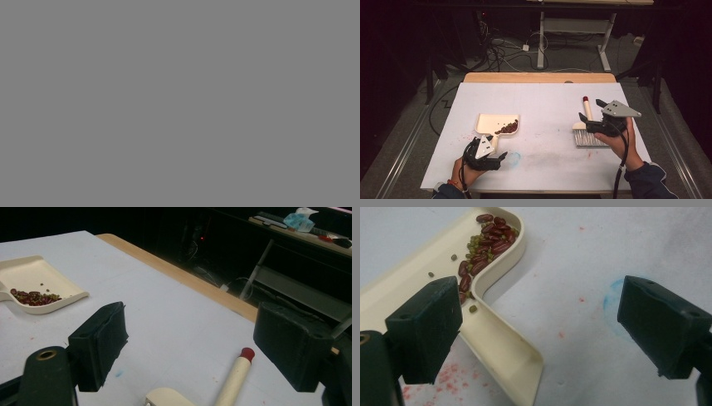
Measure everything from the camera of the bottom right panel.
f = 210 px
Relative to the camera, the cream dustpan at pixel (395, 296) sits at a depth of 18 centimetres.
The spot at (601, 277) and the white table at pixel (625, 229) sit about 5 centimetres from each other.
From where the picture was taken, the white table at pixel (625, 229) is about 17 centimetres away.
Of the spot at (506, 238) and the spot at (423, 359), the shallower in depth is the spot at (423, 359).
Going straight from the spot at (535, 389) to the cream dustpan at pixel (395, 296) covers 15 centimetres.
The image puts the spot at (535, 389) at a depth of 12 centimetres.
